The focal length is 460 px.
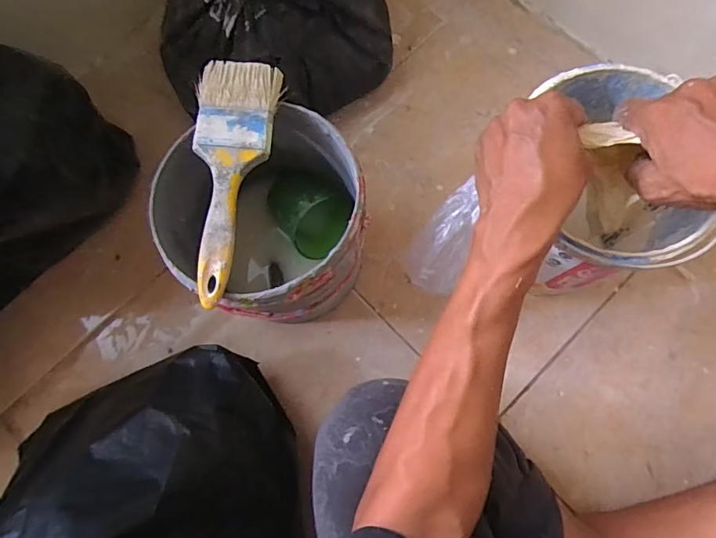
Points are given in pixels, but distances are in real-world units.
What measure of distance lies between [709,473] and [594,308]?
0.201 m

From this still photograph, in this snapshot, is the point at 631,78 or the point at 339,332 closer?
the point at 631,78

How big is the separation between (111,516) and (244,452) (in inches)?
4.50

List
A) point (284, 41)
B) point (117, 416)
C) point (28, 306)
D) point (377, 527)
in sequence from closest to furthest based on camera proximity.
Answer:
point (377, 527), point (117, 416), point (284, 41), point (28, 306)

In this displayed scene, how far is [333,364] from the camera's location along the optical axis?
521mm

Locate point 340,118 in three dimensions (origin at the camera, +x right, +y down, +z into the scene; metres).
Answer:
(-0.022, -0.189, 0.577)

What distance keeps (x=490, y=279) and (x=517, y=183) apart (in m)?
0.068

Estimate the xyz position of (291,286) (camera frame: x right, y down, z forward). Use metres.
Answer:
(-0.052, 0.014, 0.354)

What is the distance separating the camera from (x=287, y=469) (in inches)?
17.47

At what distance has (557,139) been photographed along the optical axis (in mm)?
303

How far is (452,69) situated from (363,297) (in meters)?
0.323

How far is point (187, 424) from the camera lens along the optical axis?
1.268 ft

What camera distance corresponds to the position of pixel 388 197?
56.6 cm

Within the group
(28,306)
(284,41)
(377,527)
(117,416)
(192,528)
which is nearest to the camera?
(377,527)

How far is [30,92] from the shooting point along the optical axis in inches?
15.96

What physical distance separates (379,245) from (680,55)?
0.395m

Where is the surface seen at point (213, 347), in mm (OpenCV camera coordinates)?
(-142, 77, 452)

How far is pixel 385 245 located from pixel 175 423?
30.0 centimetres

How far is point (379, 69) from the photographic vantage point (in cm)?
55.1

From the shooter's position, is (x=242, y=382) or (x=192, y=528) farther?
(x=242, y=382)

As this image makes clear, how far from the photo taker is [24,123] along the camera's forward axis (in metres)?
0.385

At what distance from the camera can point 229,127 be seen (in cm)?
37.1
